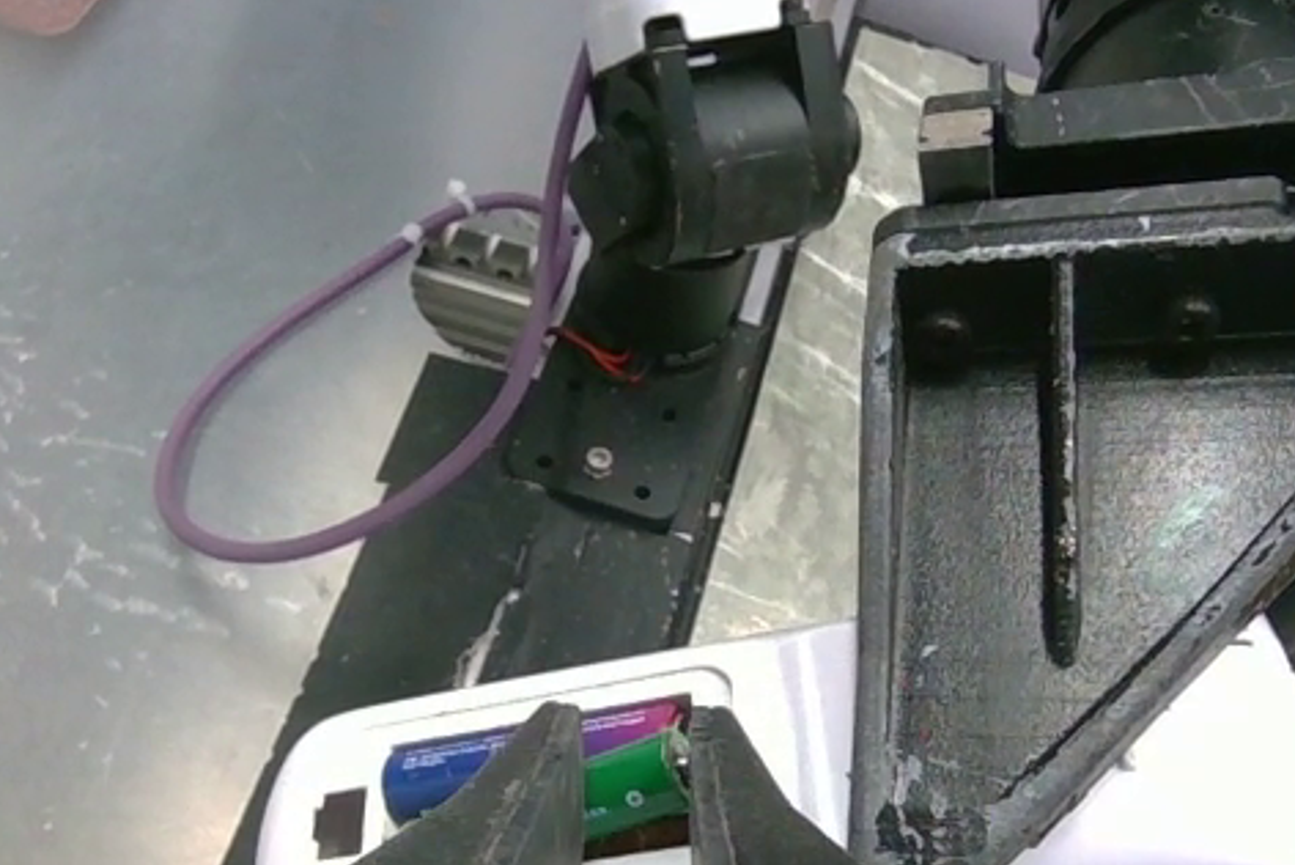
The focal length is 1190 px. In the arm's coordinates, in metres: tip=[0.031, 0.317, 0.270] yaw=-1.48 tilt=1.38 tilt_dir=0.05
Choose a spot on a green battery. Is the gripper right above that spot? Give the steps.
Green battery: pixel (635, 794)
Where the gripper would land: (627, 745)
Gap right in the image ≈ 0.000 m
Gap up in the image ≈ -0.006 m
Image right, in the arm's axes = (cos(yaw), sin(yaw)) = (cos(-1.48), sin(-1.48)) = (0.091, -0.996)
Image up, in the arm's axes = (-sin(yaw), cos(yaw)) = (0.996, 0.091)
Move = gap right × image right + gap up × image up = 0.000 × (0.091, -0.996) + (-0.006) × (0.996, 0.091) = (-0.006, -0.001) m
Target = tip + move = (0.031, 0.317) + (-0.006, -0.001) = (0.025, 0.316) m
Length of the move = √((-0.006)² + (-0.001)²) = 0.006 m
Lined up (within 0.02 m)? 0.006 < 0.02, so yes
